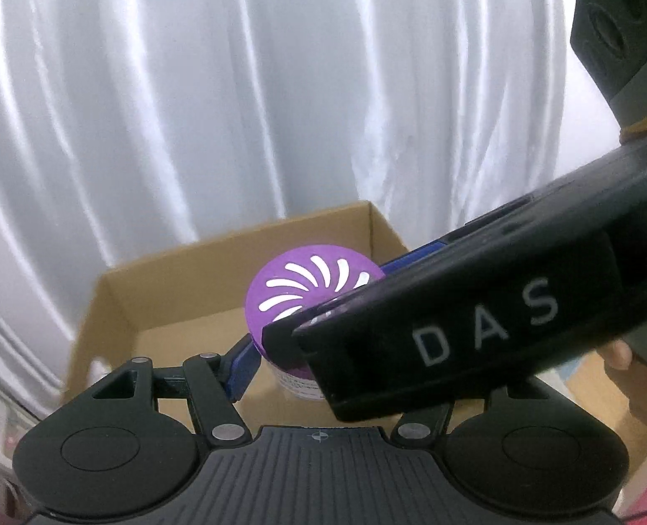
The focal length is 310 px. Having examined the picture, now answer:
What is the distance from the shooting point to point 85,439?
46 mm

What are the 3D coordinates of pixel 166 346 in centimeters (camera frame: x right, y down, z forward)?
(-20.8, 11.0, 37.1)

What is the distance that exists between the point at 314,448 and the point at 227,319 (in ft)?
1.23

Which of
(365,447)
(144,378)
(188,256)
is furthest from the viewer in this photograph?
(188,256)

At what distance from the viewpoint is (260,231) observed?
0.38 m

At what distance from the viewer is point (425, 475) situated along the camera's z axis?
0.05m

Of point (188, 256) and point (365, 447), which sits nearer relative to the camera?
point (365, 447)

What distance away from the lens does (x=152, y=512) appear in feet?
0.11

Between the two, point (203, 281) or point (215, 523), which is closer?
point (215, 523)

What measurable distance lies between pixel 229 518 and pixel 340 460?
2.5 centimetres

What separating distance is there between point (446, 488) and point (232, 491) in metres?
0.04

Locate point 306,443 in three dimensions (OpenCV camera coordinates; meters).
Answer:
(-0.004, 0.037, 0.058)

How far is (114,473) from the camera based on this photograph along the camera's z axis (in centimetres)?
4.0

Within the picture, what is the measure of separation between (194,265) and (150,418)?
34.4cm

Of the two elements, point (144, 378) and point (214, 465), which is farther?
point (144, 378)

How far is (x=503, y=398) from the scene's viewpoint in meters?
0.07

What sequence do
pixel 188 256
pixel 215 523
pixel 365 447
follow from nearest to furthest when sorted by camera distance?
pixel 215 523
pixel 365 447
pixel 188 256

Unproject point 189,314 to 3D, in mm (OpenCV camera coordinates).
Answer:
(-185, 71, 406)

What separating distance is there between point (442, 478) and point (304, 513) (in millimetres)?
26

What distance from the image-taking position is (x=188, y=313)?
405 millimetres

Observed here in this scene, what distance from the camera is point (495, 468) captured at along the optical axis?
0.04 m

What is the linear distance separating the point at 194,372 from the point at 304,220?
310mm

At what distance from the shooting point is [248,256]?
392 mm
